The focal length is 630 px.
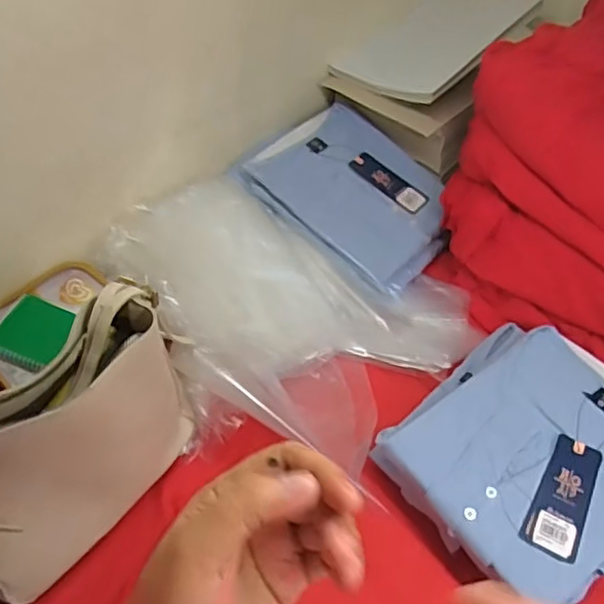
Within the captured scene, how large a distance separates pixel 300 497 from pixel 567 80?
0.605 metres

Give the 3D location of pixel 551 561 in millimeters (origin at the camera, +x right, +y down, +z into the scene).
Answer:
(228, 238, 577)

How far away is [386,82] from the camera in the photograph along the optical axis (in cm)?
100.5

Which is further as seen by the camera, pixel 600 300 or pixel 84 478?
pixel 600 300

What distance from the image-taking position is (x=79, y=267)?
80.8cm

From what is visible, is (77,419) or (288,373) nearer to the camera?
(77,419)

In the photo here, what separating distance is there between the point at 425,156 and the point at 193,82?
35.2cm

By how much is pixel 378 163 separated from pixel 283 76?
186mm

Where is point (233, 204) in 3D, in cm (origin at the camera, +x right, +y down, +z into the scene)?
(-9.5, -13.4, 86.9)

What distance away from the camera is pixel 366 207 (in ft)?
2.941

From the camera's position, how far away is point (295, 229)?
34.60 inches

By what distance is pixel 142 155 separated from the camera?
2.689 feet

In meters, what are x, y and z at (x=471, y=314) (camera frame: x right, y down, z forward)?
(0.227, 0.016, 0.844)

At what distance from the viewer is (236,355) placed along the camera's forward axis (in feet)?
2.338

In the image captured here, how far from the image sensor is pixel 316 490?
286 millimetres

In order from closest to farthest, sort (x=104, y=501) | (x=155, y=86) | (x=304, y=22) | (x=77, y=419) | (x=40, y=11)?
(x=77, y=419)
(x=104, y=501)
(x=40, y=11)
(x=155, y=86)
(x=304, y=22)

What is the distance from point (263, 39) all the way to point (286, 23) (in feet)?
0.137

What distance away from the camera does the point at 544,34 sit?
699 millimetres

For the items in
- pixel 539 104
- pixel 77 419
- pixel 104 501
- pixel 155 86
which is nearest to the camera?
pixel 77 419

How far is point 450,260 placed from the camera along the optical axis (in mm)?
877

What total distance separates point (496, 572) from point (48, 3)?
2.306 feet

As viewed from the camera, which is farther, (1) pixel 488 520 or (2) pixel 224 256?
(2) pixel 224 256

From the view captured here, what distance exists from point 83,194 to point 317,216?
1.029 ft
